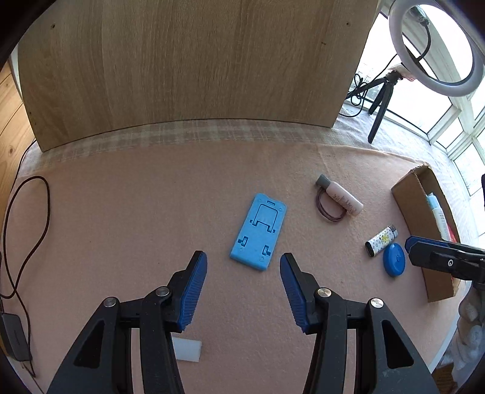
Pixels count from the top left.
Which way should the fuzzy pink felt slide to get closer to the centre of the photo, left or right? right
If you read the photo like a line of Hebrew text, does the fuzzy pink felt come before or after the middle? after
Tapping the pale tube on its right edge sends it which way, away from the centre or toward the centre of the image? toward the centre
